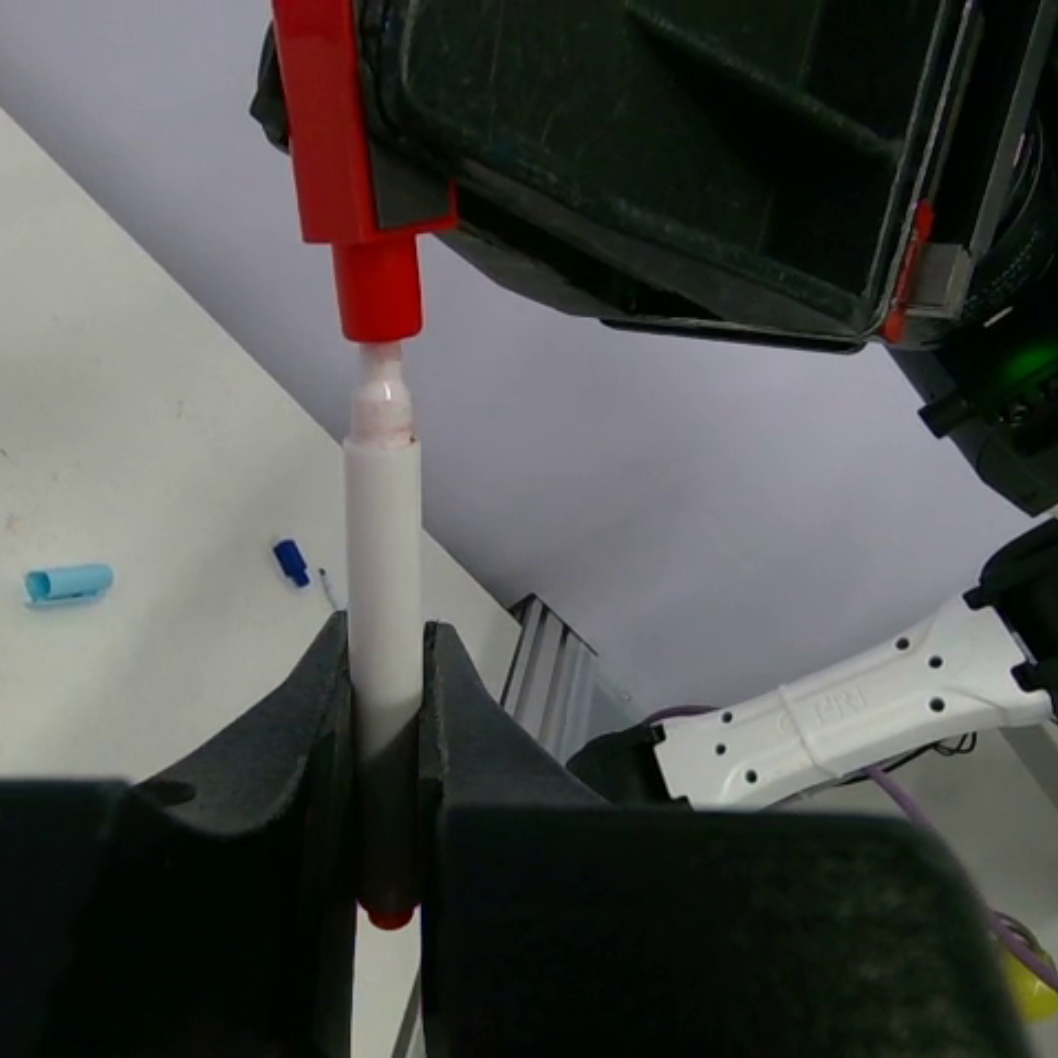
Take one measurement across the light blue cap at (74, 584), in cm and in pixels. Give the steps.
True size ≈ 4.4 cm
Opposite edges: (25, 590), (112, 580)
Size in the image = √((112 - 25)² + (590 - 580)²) = 88 px
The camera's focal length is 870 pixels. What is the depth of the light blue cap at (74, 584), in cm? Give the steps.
Depth = focal length · true size / size in the image = 870 · 4.4 / 88 = 43.5 cm
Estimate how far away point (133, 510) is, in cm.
53.6
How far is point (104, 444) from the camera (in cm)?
55.0
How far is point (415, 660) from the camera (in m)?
0.11
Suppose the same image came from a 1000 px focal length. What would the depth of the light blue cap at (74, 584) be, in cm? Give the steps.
Depth = focal length · true size / size in the image = 1000 · 4.4 / 88 = 50.0 cm
